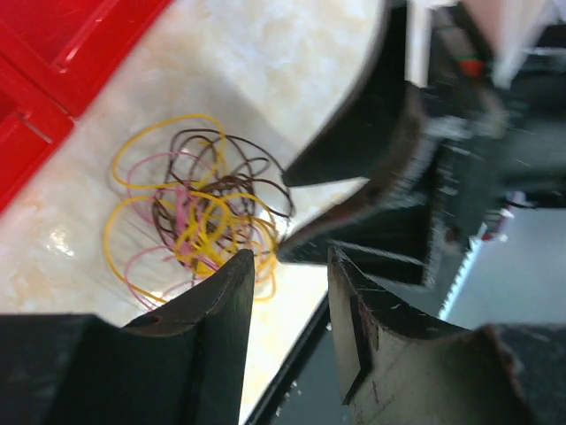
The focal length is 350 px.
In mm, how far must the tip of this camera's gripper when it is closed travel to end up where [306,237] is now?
23

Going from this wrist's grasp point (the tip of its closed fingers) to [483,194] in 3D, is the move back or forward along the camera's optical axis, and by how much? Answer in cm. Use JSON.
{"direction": "back", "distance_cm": 2.6}

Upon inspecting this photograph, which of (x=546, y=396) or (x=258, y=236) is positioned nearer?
(x=546, y=396)

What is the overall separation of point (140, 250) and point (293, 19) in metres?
0.213

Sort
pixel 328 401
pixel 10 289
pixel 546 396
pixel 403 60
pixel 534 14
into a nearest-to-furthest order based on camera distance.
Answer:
pixel 546 396
pixel 534 14
pixel 403 60
pixel 10 289
pixel 328 401

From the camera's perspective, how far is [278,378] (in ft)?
0.901

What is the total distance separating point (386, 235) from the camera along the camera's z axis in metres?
0.159

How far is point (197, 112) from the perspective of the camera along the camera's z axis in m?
0.240

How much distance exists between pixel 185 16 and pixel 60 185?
0.454 ft

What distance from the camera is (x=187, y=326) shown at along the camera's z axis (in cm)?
6.8

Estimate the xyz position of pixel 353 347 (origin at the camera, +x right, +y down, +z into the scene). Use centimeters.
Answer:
(1.6, 3.3, 8.5)

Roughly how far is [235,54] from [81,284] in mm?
187

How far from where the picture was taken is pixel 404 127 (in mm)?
117

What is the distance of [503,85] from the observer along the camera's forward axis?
11.1cm

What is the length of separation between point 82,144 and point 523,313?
51.8 centimetres

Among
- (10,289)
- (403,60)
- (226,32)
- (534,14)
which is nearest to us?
(534,14)

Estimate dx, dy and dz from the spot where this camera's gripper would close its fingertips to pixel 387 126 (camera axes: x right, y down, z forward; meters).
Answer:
(0.055, -0.067, 0.042)

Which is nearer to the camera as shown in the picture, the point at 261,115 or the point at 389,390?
the point at 389,390

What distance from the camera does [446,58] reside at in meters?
0.114

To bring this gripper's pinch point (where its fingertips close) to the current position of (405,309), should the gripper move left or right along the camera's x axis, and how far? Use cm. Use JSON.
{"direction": "right", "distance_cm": 2.7}

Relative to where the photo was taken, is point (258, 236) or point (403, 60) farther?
point (258, 236)

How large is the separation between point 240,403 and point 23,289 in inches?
6.21

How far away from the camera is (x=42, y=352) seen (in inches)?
1.26

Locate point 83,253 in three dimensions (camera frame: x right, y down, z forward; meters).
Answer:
(-0.123, 0.024, 0.207)

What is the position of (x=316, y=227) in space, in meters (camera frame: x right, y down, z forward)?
(0.014, 0.007, 0.164)

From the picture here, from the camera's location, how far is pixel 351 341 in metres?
0.088

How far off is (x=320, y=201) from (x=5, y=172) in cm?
20.7
